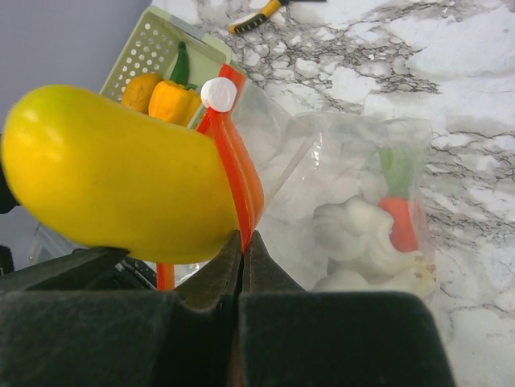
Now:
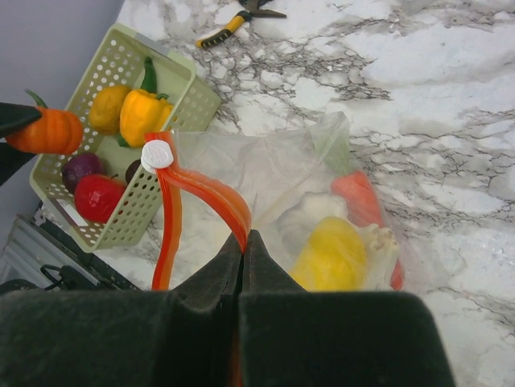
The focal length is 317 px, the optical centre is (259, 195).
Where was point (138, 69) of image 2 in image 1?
[171, 55]
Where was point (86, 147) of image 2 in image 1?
hidden
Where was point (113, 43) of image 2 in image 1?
[148, 26]
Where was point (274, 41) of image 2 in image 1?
[312, 27]
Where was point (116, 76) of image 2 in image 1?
[149, 62]
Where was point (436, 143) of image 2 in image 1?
[490, 144]
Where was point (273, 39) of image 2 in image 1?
[310, 25]
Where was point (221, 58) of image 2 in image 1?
[255, 45]
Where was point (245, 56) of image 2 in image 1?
[280, 43]
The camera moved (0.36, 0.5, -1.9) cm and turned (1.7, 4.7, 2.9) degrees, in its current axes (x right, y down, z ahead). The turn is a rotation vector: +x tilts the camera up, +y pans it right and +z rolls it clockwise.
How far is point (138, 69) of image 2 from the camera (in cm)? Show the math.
In image 1: (171, 55)
Lens distortion: small
With the camera's turn undone = (171, 55) rotated by (-1.7, -4.7, -2.9) degrees = (137, 68)
Parallax in x = 137 - 138 = -1 px, too small to triangulate
Estimated depth ~ 55.0 cm
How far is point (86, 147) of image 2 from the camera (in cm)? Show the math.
In image 1: hidden, so can't triangulate
Estimated depth ~ 55.3 cm
